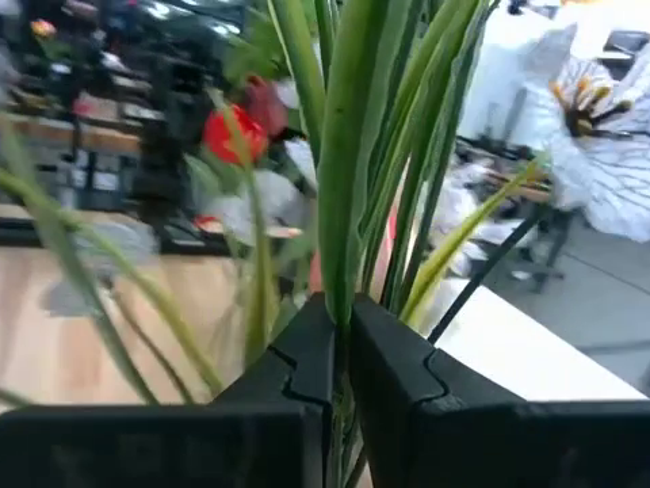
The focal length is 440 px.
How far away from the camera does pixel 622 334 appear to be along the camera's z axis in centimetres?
313.2

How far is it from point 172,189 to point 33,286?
0.810 ft

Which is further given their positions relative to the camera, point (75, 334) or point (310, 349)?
point (75, 334)

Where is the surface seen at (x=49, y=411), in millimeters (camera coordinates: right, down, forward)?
(-22, 14, 34)

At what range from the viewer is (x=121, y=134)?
1.557 meters

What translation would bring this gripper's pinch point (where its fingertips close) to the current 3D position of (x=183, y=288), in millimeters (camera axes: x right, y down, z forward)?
(-222, 49, 555)

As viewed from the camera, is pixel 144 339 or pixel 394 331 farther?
pixel 144 339

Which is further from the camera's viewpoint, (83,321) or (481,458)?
(83,321)

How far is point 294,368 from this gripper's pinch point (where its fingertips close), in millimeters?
43

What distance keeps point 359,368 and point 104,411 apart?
0.203ft

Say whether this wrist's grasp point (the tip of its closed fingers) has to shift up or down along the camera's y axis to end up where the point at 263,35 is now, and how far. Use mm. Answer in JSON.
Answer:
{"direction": "up", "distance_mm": 240}

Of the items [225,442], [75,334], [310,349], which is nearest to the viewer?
[225,442]

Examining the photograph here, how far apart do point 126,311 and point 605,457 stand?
2.050 ft

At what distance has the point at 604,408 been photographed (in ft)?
0.121

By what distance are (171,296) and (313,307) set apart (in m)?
0.586

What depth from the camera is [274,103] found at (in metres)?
0.329

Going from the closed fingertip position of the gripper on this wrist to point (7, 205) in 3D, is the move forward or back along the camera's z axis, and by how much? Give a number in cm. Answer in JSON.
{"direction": "forward", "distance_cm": 63.4}

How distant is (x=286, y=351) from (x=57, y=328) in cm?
53.4

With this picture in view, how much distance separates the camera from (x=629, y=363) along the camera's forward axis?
2.750 meters

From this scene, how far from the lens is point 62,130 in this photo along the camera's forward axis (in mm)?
1454

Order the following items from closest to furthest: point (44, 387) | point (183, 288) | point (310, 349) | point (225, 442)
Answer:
1. point (225, 442)
2. point (310, 349)
3. point (44, 387)
4. point (183, 288)

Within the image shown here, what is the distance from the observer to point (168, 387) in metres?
0.476

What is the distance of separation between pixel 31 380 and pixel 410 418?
0.483 metres

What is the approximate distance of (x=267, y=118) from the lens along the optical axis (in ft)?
1.091

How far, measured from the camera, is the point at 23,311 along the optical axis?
1.688ft

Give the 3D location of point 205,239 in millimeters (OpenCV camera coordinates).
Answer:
(-219, -9, 796)

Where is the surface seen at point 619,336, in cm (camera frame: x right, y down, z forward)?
(201.5, 63.5, 307.7)
